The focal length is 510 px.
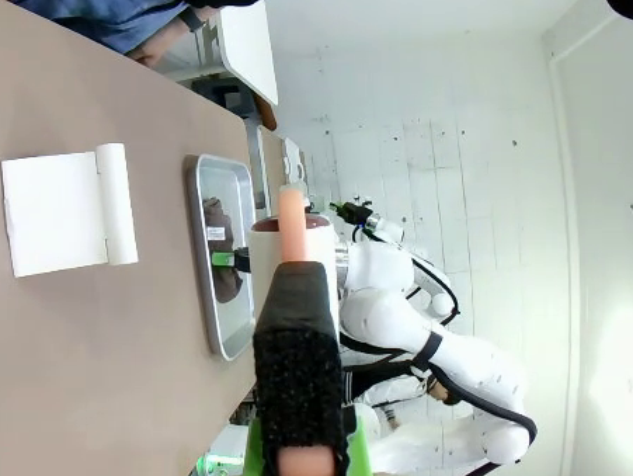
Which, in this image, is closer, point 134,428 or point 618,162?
point 134,428

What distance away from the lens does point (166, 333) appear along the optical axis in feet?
2.176

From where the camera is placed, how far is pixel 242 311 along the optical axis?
1.013 metres

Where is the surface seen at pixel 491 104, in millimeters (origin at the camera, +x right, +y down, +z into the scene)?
(1274, -971, 3472)

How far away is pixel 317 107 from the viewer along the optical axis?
370.5 centimetres

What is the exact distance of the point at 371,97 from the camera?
3.631 m

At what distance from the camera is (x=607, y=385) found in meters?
2.802

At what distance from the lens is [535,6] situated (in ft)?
9.453

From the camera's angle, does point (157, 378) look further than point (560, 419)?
No

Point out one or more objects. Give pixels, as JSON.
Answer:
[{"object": "lint roller", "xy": [292, 239]}]

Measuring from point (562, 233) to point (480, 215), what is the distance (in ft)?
2.045

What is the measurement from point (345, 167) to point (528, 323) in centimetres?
174.8

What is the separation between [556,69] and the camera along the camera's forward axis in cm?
328.3

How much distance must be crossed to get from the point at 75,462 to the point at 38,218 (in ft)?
0.780

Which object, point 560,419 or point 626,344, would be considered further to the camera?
point 560,419

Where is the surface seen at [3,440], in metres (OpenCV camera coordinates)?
(-0.250, 0.160, 0.331)

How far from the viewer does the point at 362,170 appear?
12.025ft

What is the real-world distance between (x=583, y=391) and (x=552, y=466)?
0.761 meters
